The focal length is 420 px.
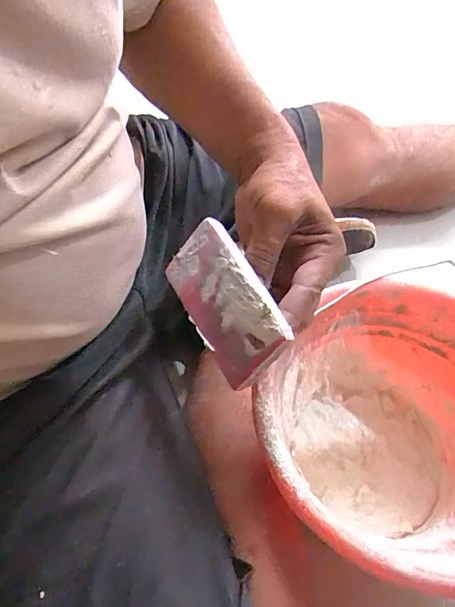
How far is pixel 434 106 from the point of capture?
39.59 inches

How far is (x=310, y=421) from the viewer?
476 mm

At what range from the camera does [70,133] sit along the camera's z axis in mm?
264

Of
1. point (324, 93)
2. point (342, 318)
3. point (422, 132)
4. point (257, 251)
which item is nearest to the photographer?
point (257, 251)

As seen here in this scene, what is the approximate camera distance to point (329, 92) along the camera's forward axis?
4.444 ft

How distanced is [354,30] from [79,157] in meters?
1.45

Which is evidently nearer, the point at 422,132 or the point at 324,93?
the point at 422,132

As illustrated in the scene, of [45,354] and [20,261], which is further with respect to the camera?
[45,354]

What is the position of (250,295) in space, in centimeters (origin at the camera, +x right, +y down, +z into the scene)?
(1.5, -0.5, 28.0)

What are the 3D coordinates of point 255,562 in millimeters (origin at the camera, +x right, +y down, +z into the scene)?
(19, 178, 292)

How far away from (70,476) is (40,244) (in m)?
0.16

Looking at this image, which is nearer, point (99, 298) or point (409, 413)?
point (99, 298)

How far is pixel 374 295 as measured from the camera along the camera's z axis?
1.274ft

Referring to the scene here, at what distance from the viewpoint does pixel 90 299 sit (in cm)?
31.1

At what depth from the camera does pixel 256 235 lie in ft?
1.02

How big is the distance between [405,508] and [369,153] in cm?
42.7

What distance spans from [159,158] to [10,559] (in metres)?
0.38

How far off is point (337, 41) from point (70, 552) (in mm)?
1593

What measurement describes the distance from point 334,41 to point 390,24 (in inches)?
7.17

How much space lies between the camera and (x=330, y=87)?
4.442 feet

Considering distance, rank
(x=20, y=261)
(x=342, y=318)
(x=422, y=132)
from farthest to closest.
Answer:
1. (x=422, y=132)
2. (x=342, y=318)
3. (x=20, y=261)

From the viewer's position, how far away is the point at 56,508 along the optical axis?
0.28 m

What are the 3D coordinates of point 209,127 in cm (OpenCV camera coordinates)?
(-1.6, -15.9, 38.1)
